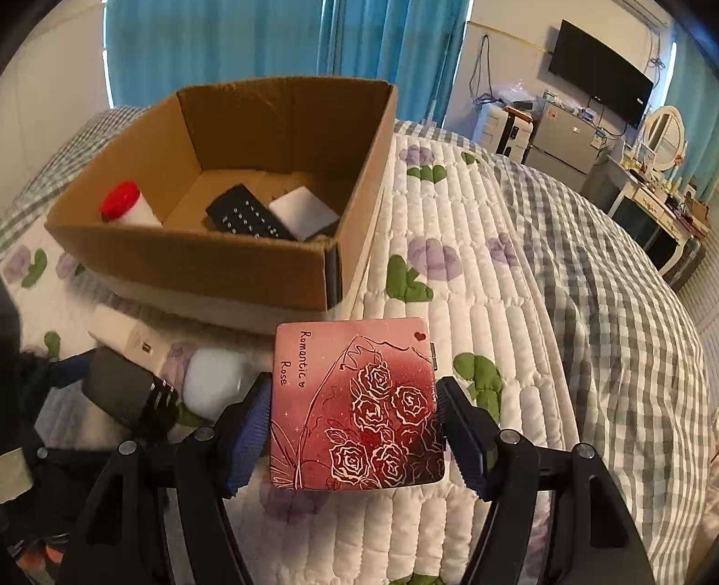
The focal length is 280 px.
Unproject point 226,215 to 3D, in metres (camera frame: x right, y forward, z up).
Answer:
(-0.109, 0.210, 0.064)

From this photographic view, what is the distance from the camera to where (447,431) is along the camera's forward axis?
0.089 metres

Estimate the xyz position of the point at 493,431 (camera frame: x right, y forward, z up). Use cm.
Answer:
(4.1, 7.2, -4.1)

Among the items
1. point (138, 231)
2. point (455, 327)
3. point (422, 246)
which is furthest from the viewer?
point (422, 246)

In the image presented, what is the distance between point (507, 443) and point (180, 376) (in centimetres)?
19.7

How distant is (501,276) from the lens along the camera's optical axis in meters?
0.203

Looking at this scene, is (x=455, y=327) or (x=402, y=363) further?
(x=455, y=327)

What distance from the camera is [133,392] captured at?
0.414 feet

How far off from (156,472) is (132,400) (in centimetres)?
10.7

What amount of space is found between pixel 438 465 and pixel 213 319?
139mm

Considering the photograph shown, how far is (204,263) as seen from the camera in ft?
0.330

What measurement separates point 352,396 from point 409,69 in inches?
82.62

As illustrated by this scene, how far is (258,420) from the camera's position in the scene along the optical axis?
0.085 metres

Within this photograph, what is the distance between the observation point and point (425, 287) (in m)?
0.197

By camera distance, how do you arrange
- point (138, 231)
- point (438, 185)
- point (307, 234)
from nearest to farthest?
1. point (138, 231)
2. point (307, 234)
3. point (438, 185)

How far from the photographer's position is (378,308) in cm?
19.1

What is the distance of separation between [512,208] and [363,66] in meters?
1.981

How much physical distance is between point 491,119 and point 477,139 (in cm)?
16.4

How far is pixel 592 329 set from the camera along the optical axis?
0.158 metres

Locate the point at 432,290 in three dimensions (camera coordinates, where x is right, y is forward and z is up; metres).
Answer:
(0.051, 0.196, 0.001)

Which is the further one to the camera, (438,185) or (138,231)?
(438,185)

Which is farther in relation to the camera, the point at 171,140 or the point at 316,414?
the point at 171,140

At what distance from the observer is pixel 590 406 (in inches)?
4.70
